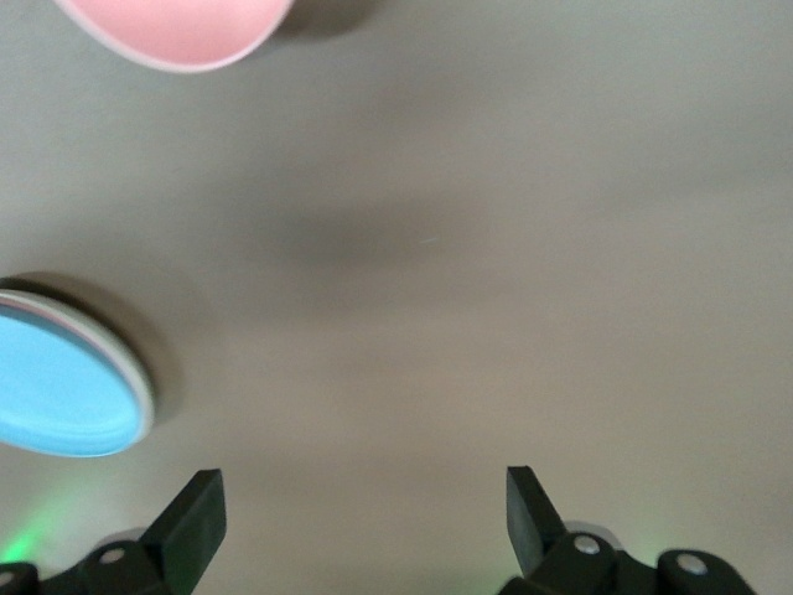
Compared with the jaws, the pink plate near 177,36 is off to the left.
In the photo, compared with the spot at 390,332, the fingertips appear lower.
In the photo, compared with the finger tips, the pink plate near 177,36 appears higher.
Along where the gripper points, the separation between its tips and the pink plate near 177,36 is 111 millimetres.
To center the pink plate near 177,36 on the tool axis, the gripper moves 105 millimetres to the left and 187 millimetres up.
